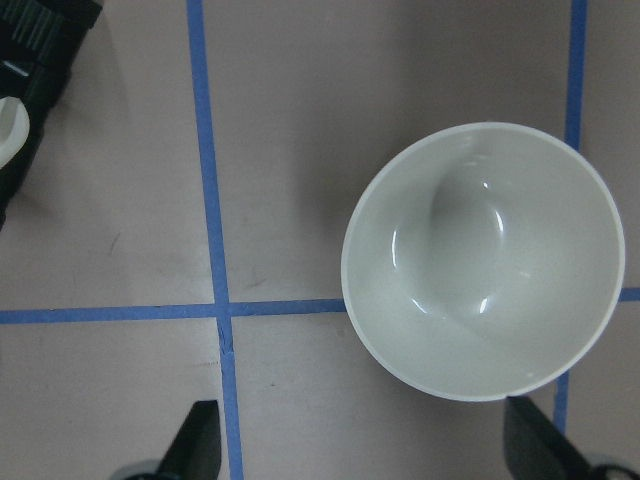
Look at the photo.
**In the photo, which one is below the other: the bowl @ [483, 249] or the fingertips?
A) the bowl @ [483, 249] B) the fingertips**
B

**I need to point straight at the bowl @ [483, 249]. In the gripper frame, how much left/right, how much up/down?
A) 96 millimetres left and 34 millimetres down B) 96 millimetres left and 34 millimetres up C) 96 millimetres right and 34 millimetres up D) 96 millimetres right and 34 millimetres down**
C

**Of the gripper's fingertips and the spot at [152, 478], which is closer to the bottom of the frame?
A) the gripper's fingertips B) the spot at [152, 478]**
B

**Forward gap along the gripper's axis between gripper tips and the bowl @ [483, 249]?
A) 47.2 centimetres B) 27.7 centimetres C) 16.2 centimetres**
C

